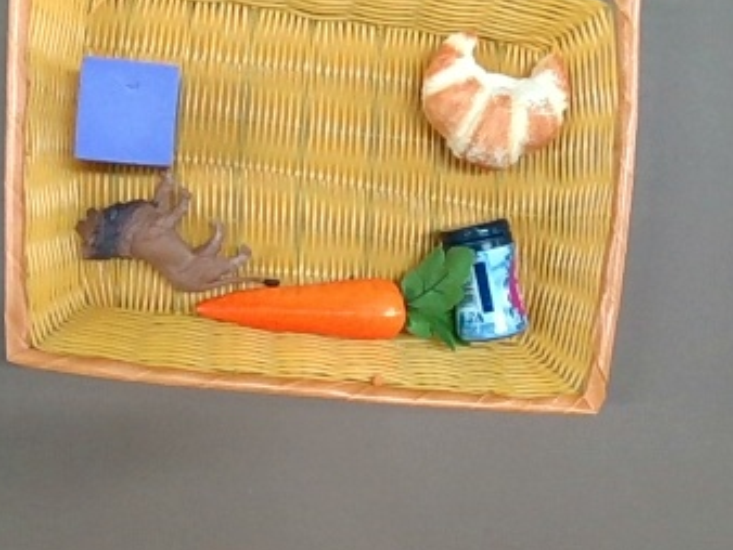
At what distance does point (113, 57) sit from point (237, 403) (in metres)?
0.25

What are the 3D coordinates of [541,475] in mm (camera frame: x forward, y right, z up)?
(629, 129, -150)

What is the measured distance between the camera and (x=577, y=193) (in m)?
0.59

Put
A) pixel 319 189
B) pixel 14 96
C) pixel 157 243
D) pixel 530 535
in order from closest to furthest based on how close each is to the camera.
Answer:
pixel 14 96, pixel 157 243, pixel 319 189, pixel 530 535

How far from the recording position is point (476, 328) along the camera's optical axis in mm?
573

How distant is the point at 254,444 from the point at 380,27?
0.31 m

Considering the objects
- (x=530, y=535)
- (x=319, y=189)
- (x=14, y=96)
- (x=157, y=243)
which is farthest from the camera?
(x=530, y=535)

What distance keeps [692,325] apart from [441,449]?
0.687ft

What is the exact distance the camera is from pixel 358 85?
58.9cm

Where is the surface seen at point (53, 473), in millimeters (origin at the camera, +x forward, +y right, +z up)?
(583, -223, -141)

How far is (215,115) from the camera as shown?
0.58 metres

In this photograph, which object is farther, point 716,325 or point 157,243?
point 716,325

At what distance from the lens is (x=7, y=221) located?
49.7 cm

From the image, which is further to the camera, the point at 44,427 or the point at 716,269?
the point at 716,269

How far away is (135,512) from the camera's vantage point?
23.32 inches

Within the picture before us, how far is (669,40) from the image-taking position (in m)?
0.62

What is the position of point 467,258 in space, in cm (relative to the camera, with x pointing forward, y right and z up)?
(56.4, 6.6, 1.1)

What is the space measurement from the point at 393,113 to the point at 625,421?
286 mm

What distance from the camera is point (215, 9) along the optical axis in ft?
1.87

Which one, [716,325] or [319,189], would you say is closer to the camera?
[319,189]

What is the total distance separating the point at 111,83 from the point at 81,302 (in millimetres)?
152

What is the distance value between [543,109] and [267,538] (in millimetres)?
359

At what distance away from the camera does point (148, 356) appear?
1.768 ft
